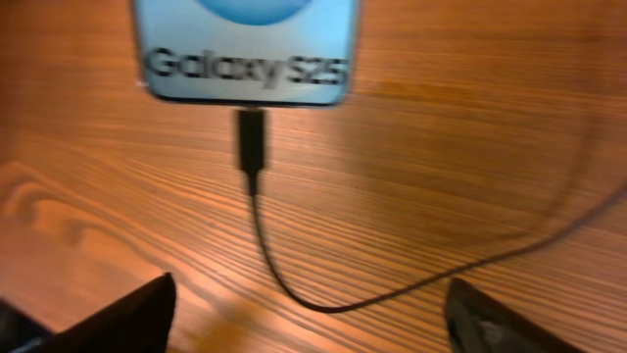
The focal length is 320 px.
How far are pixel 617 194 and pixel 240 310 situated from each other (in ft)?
1.163

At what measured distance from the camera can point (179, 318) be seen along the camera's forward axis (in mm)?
394

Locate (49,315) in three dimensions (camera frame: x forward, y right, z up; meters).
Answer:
(0.504, -0.418, -0.224)

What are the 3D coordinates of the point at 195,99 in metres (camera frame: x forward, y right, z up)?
(0.101, -0.037, 0.024)

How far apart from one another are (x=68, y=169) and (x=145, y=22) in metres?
0.517

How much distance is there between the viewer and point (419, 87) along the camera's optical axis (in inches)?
11.12

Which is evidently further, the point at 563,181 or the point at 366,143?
the point at 366,143

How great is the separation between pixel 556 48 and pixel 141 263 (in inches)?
19.73

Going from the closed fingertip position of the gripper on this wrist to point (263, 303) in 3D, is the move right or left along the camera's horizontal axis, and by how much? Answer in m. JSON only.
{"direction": "left", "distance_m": 0.051}

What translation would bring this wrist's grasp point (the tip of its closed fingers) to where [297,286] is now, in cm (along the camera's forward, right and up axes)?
(23.3, -1.3, -8.0)

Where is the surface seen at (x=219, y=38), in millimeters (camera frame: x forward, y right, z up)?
(96, -27, 41)

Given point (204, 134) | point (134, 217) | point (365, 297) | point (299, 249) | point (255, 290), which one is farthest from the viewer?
point (134, 217)

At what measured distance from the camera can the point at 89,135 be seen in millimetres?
469

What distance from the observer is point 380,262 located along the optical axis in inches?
11.56

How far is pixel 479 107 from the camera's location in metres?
0.263

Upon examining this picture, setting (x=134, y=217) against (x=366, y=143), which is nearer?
(x=366, y=143)

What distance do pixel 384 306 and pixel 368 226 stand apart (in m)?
0.075

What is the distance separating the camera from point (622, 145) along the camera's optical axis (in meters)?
0.226

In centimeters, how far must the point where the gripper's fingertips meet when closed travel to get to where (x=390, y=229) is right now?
20.9

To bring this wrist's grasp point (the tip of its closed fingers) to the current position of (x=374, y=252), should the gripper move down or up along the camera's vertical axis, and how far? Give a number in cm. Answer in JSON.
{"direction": "down", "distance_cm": 3.7}

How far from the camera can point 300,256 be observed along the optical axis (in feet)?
1.072

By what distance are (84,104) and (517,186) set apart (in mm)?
566

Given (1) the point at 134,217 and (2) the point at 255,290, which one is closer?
(2) the point at 255,290

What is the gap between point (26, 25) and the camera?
0.544 meters

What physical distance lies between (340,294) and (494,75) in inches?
9.34

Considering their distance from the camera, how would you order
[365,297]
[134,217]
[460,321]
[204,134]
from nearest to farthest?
1. [460,321]
2. [365,297]
3. [204,134]
4. [134,217]

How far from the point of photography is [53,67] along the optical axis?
1.674ft
